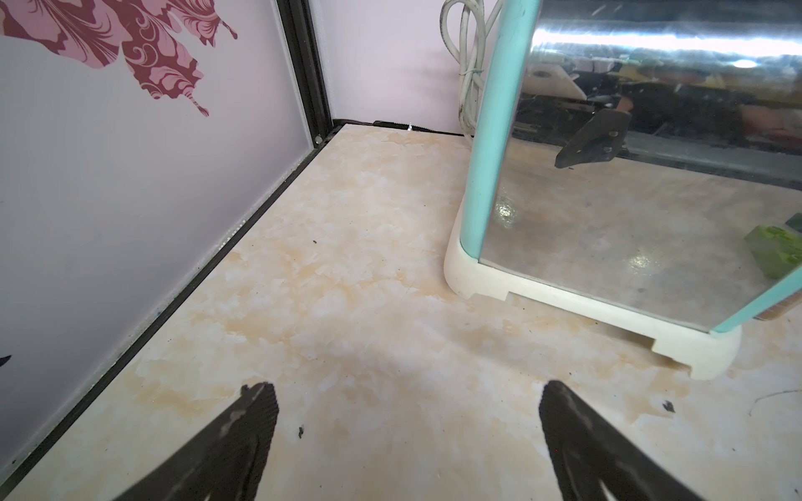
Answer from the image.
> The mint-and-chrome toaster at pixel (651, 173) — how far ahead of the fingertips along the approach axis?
About 6.0cm.
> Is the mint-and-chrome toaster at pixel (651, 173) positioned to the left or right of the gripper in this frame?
Right.
